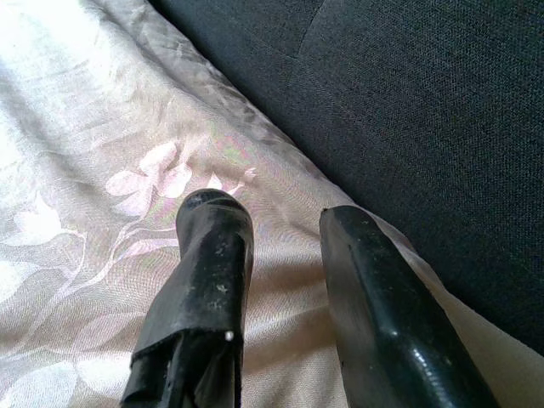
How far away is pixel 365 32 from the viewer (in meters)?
0.198

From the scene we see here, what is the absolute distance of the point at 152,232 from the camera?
0.465 ft

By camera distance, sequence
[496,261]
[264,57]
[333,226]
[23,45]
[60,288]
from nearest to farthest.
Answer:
1. [333,226]
2. [60,288]
3. [496,261]
4. [23,45]
5. [264,57]

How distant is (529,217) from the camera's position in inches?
6.54

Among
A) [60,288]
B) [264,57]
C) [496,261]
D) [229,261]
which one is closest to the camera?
[229,261]

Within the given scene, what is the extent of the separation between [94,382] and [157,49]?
0.225 meters

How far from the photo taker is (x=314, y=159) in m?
0.278

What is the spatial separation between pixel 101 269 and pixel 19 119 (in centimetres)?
11.8

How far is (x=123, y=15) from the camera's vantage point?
0.930 ft

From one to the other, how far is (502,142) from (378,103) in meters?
0.072

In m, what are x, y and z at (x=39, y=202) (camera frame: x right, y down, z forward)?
(-0.103, 0.000, 0.153)

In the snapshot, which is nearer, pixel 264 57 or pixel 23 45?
pixel 23 45

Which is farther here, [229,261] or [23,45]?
[23,45]

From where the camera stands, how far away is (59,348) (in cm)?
11.6

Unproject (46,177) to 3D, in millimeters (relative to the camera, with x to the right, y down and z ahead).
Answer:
(-107, -12, 163)

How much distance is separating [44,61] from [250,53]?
153mm

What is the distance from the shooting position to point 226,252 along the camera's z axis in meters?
0.066

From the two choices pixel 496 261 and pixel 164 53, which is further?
pixel 164 53

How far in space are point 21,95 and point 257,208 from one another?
162mm

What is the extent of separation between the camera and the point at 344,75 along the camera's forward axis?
0.222 m

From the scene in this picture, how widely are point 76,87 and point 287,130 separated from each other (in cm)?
15.8

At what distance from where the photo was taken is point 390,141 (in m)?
0.214

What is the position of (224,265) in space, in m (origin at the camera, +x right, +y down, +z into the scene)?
(-0.008, 0.012, 0.063)
